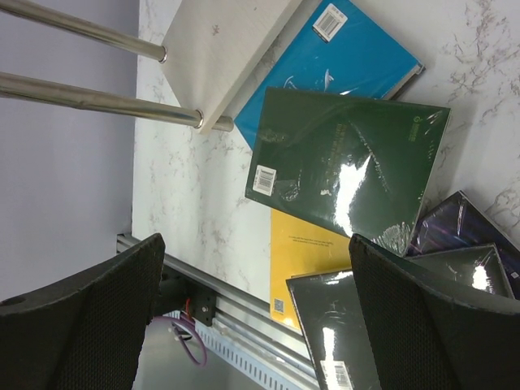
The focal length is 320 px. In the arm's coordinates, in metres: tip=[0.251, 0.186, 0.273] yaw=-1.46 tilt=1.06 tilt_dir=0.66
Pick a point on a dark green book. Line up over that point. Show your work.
Dark green book: at (342, 162)
Where the gripper would land: (408, 212)
Gap right in the picture ≈ -0.068 m
Gap up in the picture ≈ 0.052 m
Picture right, in the arm's axes = (cos(yaw), sin(yaw)) = (cos(-1.46), sin(-1.46)) = (0.111, -0.994)
Picture up, in the arm's axes = (-sin(yaw), cos(yaw)) = (0.994, 0.111)
Move = gap right × picture right + gap up × picture up = -0.068 × (0.111, -0.994) + 0.052 × (0.994, 0.111) = (0.044, 0.073) m
Goal = tip + move = (0.251, 0.186) + (0.044, 0.073) = (0.295, 0.259) m
Distance to move = √(0.044² + 0.073²) = 0.085 m
Lined up to begin with (within 0.02 m)? 0.085 ≥ 0.02, so no
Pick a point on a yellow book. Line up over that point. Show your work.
Yellow book: at (304, 248)
Where the gripper would land: (408, 212)
Gap right in the picture ≈ -0.142 m
Gap up in the picture ≈ -0.058 m
Picture right, in the arm's axes = (cos(yaw), sin(yaw)) = (cos(-1.46), sin(-1.46)) = (0.111, -0.994)
Picture up, in the arm's axes = (-sin(yaw), cos(yaw)) = (0.994, 0.111)
Move = gap right × picture right + gap up × picture up = -0.142 × (0.111, -0.994) + (-0.058) × (0.994, 0.111) = (-0.073, 0.135) m
Goal = tip + move = (0.251, 0.186) + (-0.073, 0.135) = (0.178, 0.321) m
Distance to move = √((-0.073)² + 0.135²) = 0.153 m
Lined up to begin with (within 0.02 m)? 0.153 ≥ 0.02, so no
